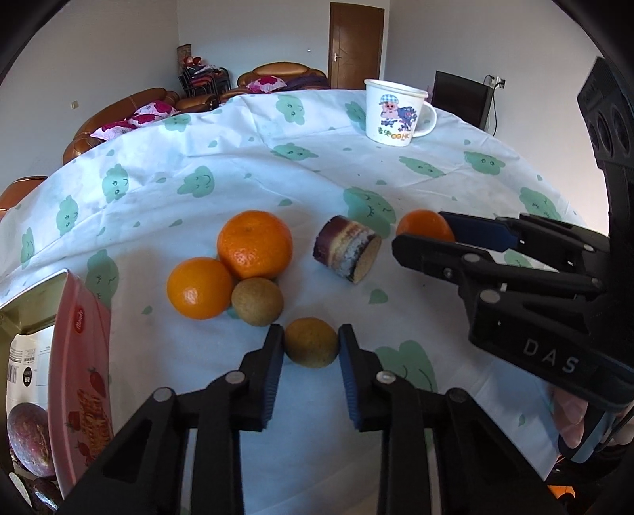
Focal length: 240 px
the round snack seen at x=311, y=342 breadth (cm) ... 2.5
depth to the round snack seen at x=311, y=342 (cm) ... 10.5
